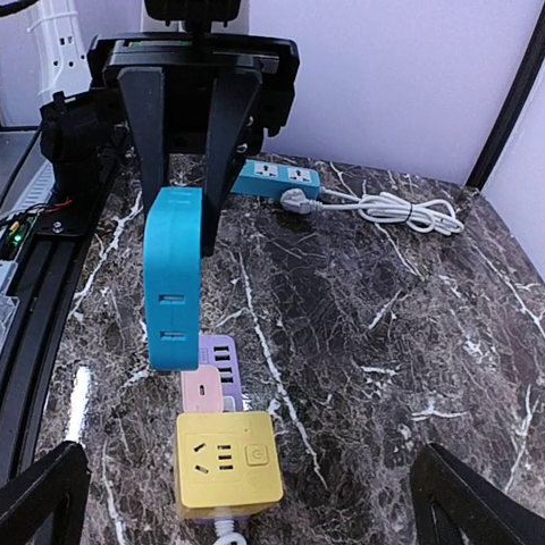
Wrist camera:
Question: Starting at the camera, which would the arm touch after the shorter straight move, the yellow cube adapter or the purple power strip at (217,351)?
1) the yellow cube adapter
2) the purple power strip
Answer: 1) the yellow cube adapter

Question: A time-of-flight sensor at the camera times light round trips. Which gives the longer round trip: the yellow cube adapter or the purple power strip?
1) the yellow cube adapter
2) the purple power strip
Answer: 2) the purple power strip

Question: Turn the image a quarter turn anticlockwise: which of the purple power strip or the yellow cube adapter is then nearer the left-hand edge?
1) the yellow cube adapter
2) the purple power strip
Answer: 2) the purple power strip

